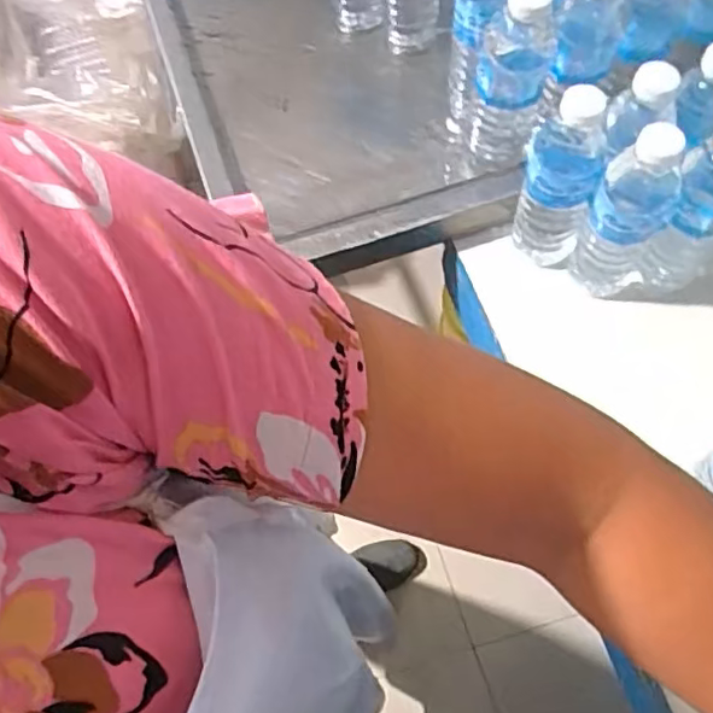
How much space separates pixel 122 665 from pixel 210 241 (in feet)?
0.43

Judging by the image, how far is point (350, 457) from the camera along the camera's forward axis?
22.1 cm

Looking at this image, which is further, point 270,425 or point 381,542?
point 381,542

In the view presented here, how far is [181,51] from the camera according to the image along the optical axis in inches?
30.57

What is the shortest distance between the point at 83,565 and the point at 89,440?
0.04m

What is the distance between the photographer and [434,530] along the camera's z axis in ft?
0.91

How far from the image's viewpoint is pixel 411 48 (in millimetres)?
758

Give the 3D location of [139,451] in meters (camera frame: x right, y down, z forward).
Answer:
(-0.065, 0.029, 0.206)

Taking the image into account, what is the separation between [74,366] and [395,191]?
55.7 centimetres

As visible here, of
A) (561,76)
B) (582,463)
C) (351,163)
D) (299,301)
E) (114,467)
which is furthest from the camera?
(351,163)

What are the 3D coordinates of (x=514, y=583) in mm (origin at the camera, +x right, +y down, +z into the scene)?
(303, 440, 1309)

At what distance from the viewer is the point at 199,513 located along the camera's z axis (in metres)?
0.23

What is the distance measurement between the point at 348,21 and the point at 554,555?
0.67 m

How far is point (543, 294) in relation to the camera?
68.1 cm

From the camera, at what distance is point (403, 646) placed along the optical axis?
4.344 ft

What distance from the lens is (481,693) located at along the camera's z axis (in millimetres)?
1270

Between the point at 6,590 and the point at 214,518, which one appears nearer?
the point at 6,590

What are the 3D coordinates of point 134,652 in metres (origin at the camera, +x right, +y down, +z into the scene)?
(-0.070, 0.093, 0.210)

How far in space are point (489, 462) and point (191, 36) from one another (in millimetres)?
706

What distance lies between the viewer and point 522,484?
9.88 inches

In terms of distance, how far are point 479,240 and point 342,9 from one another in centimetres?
29.3

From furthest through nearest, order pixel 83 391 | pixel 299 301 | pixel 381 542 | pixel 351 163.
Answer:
pixel 381 542
pixel 351 163
pixel 299 301
pixel 83 391

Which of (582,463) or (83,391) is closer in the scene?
(83,391)
